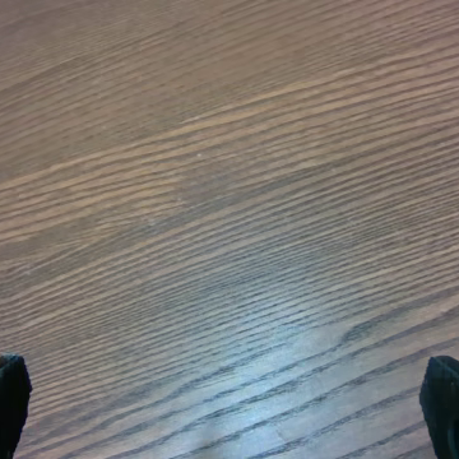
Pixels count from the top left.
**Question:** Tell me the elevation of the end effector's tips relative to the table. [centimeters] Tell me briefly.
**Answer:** The drop is 9.5 cm.

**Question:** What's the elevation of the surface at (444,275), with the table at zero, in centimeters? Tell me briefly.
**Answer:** Its height is 0.0 cm.

